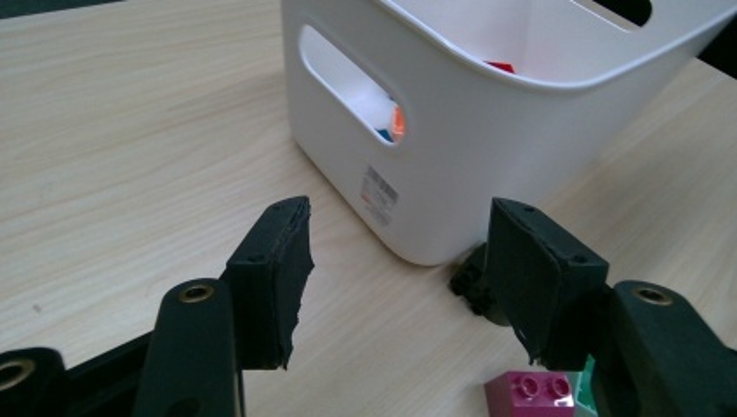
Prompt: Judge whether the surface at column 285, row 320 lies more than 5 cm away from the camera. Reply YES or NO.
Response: YES.

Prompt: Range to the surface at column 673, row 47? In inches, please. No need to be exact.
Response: Roughly 6 in.

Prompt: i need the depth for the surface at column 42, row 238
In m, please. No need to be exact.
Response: Roughly 0.22 m.

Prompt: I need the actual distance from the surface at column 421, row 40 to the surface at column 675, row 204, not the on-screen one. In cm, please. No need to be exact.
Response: Roughly 31 cm.

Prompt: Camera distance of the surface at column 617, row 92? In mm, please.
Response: Roughly 155 mm.

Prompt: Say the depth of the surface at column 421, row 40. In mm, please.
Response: Roughly 134 mm.

